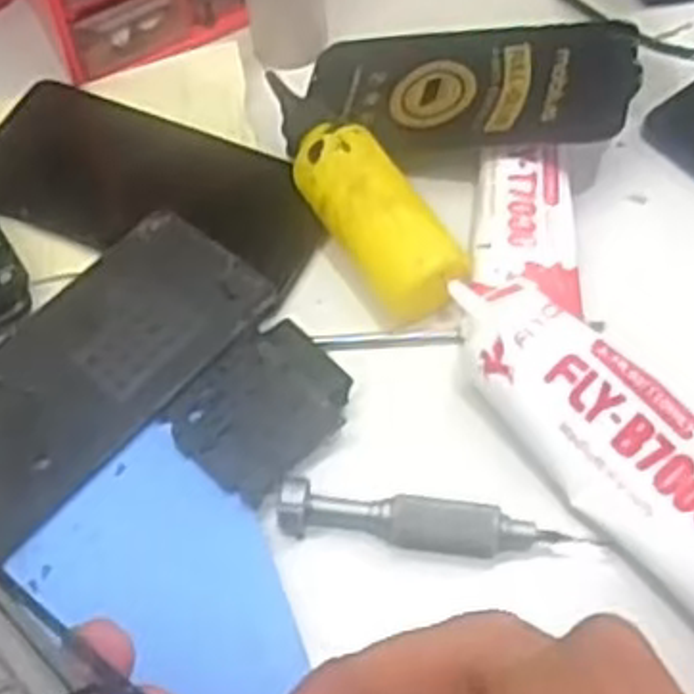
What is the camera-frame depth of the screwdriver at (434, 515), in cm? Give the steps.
Edge pixels: (276, 498), (595, 542)
Physical span across the view ≈ 10.7 cm
Span in the image = √((595 − 276)² + (542 − 498)²) = 322 px
Focal length ≈ 1180 px
Distance = focal length × physical span / span in the image = 1180 × 10.7 / 322 = 39.2 cm
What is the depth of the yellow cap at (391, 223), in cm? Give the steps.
Edge pixels: (315, 128), (443, 312)
Physical span across the view ≈ 8.7 cm
Span in the image = √((443 − 315)² + (312 − 128)²) = 224 px
Distance = focal length × physical span / span in the image = 1180 × 8.7 / 224 = 45.8 cm
